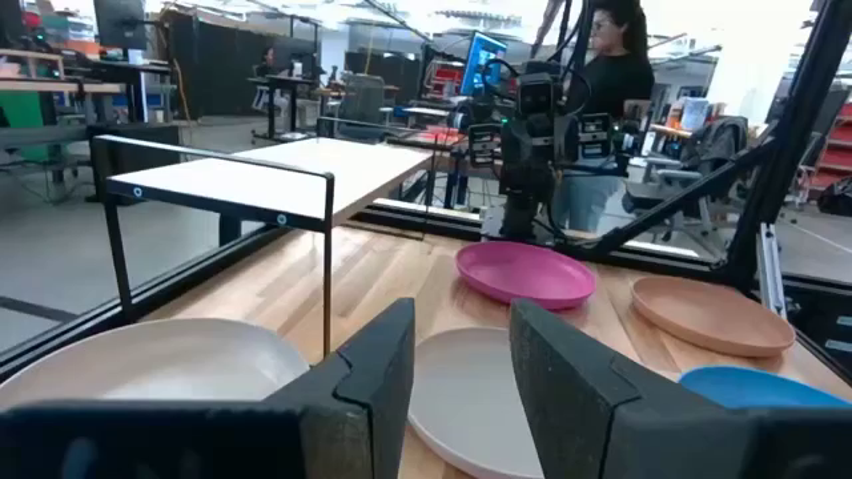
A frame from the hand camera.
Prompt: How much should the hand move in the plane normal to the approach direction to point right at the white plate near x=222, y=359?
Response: left: 19.1 cm, then down: 16.9 cm

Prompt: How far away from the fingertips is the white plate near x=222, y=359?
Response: 33.7 cm

